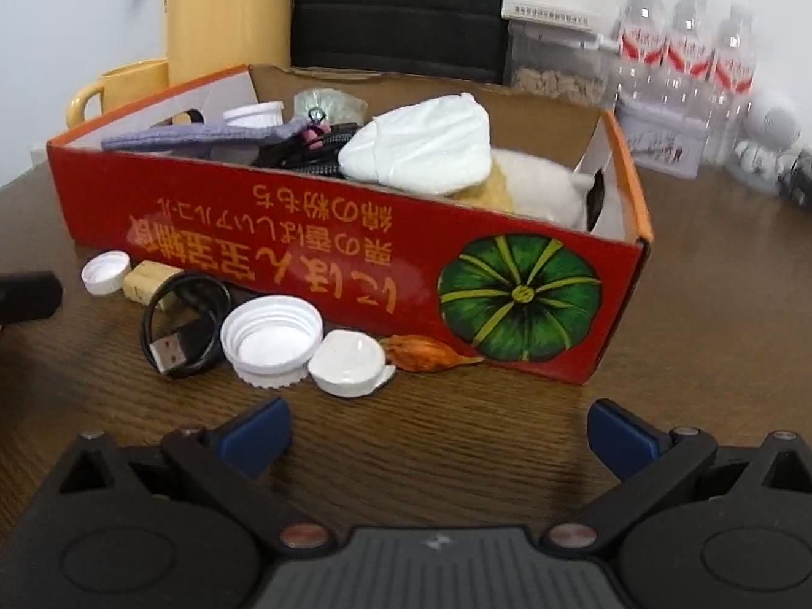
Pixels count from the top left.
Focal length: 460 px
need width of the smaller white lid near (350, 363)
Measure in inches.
1.1 in
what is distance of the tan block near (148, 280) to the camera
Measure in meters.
0.190 m
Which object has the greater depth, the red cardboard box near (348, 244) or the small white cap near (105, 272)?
the small white cap
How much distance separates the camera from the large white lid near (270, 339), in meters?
0.166 m
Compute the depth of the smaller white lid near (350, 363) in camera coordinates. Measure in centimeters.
16.6 cm
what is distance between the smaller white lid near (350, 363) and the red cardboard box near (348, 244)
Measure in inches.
1.7 in
